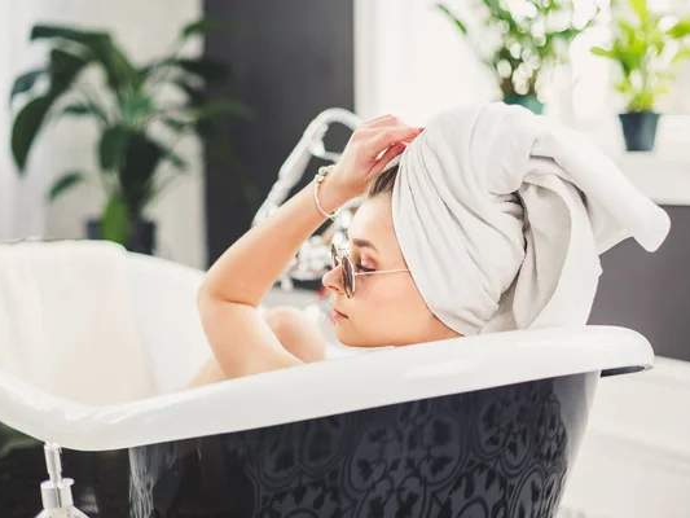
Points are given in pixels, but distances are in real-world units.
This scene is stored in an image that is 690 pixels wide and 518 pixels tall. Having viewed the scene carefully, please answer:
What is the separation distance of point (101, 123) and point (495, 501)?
286 centimetres

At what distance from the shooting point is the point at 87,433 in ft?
3.78

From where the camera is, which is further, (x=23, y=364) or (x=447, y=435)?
(x=23, y=364)

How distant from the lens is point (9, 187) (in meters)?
3.71

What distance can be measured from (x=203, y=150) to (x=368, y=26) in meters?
0.99

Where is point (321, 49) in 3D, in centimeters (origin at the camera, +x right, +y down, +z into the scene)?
(-8, -73, 352)

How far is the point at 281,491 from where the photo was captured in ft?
3.92

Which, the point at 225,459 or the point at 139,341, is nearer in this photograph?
the point at 225,459

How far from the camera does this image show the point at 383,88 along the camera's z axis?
3.26 meters

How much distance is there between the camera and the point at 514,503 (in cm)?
131

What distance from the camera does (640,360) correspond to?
4.28 feet

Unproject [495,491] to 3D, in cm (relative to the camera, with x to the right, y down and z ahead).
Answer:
(19, 30, 128)

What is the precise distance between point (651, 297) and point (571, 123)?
61cm

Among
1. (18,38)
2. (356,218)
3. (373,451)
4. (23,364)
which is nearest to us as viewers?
(373,451)

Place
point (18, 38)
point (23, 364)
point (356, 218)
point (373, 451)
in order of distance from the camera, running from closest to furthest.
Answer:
point (373, 451)
point (356, 218)
point (23, 364)
point (18, 38)

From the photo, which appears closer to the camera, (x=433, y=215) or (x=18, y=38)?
(x=433, y=215)

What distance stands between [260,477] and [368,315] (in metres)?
0.29

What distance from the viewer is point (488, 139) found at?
128 centimetres

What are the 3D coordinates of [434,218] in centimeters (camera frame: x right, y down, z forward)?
(11, -5, 129)

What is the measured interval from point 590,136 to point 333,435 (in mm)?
1797

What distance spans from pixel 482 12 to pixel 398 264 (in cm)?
188

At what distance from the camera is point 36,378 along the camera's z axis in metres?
2.44

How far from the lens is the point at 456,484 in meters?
1.24
